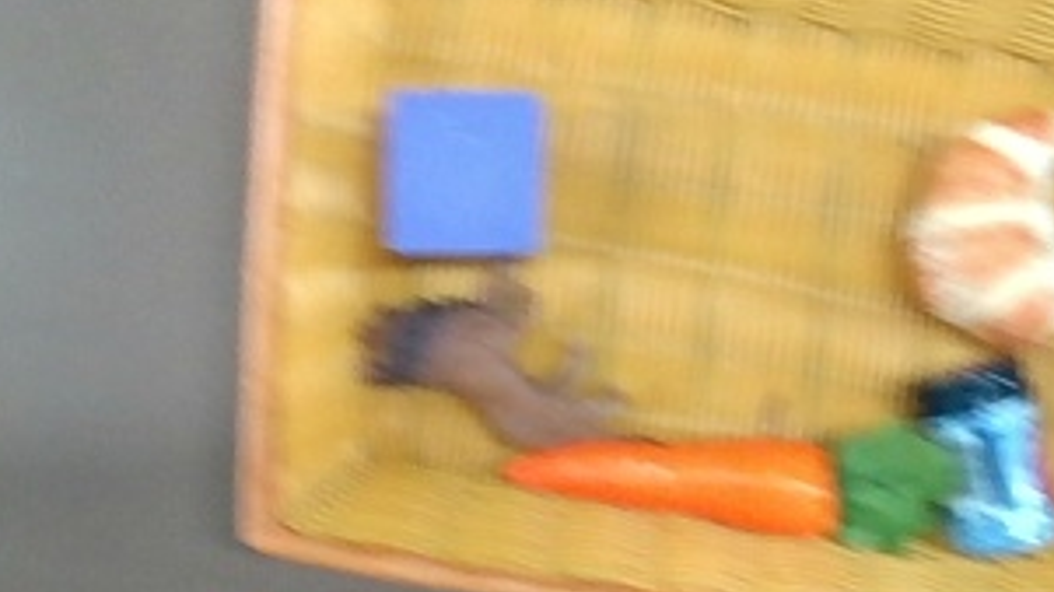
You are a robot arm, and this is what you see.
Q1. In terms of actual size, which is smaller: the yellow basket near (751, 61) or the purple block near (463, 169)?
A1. The purple block

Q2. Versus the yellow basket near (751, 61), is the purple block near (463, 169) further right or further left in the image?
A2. Left

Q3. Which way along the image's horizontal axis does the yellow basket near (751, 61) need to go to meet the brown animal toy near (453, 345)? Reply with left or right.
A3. Left

